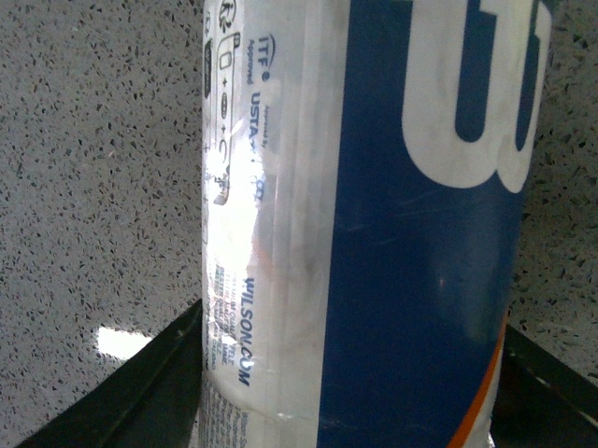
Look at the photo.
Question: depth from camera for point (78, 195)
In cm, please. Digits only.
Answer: 16.1

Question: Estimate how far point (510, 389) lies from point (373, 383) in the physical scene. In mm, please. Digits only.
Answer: 34

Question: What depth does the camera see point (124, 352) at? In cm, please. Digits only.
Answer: 16.3

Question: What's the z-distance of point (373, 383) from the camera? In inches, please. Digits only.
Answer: 2.5

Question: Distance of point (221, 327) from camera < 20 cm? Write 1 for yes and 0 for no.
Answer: 1

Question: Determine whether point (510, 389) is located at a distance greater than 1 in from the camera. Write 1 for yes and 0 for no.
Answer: 1

